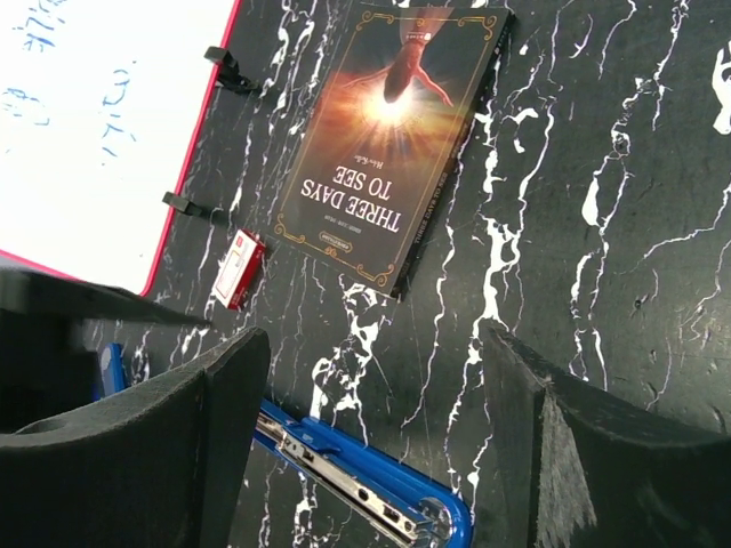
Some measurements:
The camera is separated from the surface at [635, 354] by 9 inches.
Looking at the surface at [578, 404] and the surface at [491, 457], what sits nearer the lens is the surface at [578, 404].
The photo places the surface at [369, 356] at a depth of 14 inches.
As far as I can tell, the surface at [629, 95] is 10 inches from the camera.
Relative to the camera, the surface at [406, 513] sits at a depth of 11 inches.
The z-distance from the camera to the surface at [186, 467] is 4 inches.
